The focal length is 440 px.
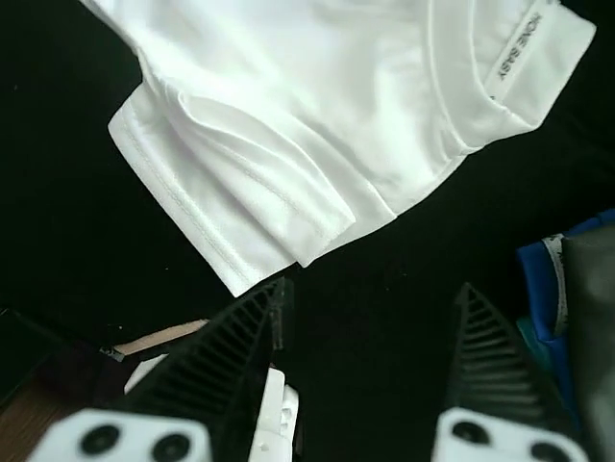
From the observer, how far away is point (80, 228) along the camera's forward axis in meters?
0.243

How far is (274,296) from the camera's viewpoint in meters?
0.125

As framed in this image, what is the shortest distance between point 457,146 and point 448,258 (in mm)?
63

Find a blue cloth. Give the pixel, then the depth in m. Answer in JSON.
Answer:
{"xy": [536, 279], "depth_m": 0.232}

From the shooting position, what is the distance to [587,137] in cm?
22.7

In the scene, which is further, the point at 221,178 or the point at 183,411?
the point at 221,178

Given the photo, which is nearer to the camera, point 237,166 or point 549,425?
point 549,425

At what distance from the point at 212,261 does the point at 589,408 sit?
0.212 m

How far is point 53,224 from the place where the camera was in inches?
9.53

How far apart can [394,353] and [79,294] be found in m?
0.190

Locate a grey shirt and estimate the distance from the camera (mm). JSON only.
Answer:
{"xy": [591, 318], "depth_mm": 208}

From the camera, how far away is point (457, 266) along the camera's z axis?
9.85 inches

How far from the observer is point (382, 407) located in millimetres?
277

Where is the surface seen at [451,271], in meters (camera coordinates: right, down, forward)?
(0.085, 0.027, 0.251)

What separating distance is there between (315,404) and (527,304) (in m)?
0.141

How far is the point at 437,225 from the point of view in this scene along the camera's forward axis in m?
0.243

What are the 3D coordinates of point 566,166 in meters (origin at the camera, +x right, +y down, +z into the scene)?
(0.139, -0.031, 0.232)

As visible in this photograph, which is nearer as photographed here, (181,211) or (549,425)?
(549,425)

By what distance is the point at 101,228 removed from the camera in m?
0.243
